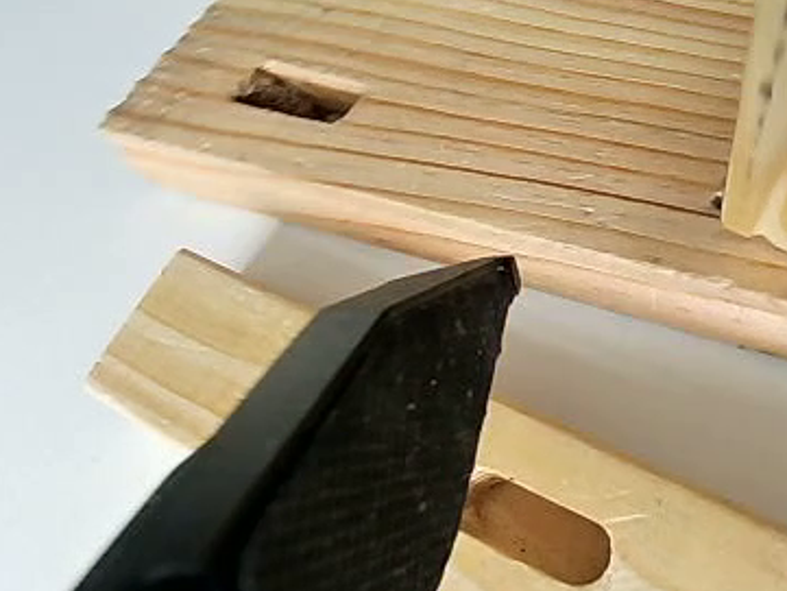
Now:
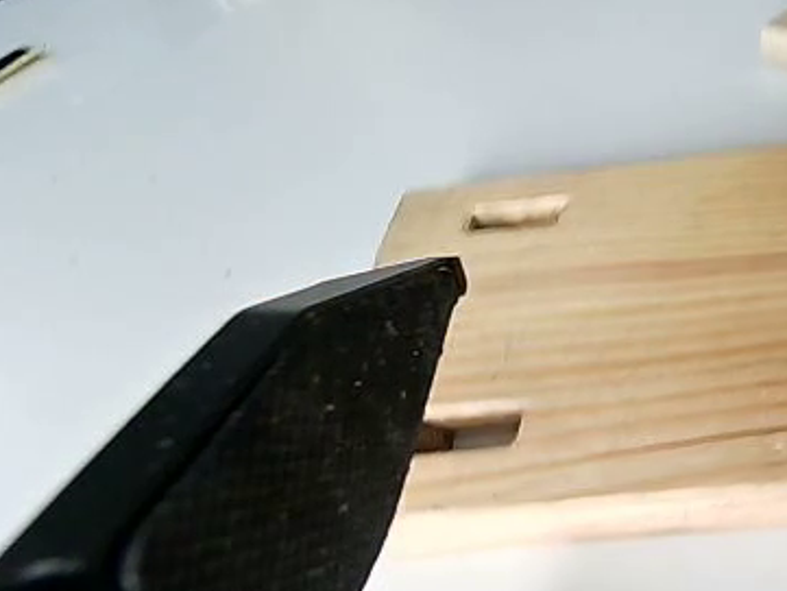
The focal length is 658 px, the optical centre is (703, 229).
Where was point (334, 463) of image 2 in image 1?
on the gripper
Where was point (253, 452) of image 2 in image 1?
on the gripper
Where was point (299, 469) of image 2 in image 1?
on the gripper
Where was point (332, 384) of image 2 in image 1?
on the gripper
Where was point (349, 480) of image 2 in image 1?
on the gripper
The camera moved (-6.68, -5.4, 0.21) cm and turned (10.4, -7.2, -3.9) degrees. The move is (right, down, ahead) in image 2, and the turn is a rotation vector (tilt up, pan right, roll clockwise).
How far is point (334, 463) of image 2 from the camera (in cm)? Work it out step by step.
Same point in image 1: it moves with the camera, so can't triangulate
Depth ≈ 6.8 cm
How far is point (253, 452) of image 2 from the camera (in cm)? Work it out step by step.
Same point in image 1: it moves with the camera, so can't triangulate
Depth ≈ 5.8 cm
